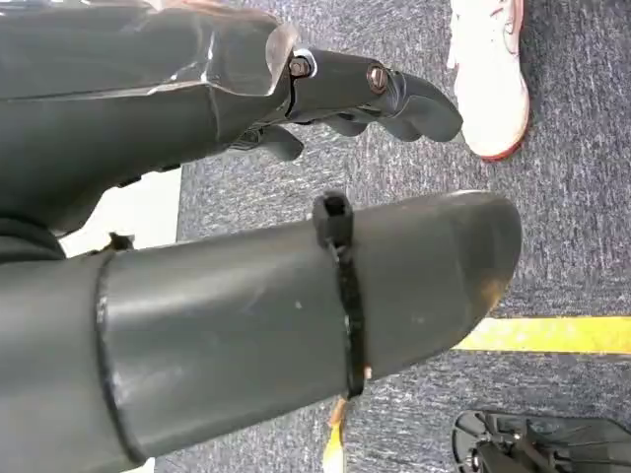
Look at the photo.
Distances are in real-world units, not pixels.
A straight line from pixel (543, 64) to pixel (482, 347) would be 0.409 metres long.
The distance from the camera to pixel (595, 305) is 0.483 metres.
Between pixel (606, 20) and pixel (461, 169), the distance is 0.267 metres.
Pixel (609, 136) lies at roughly 0.497 metres from the camera.
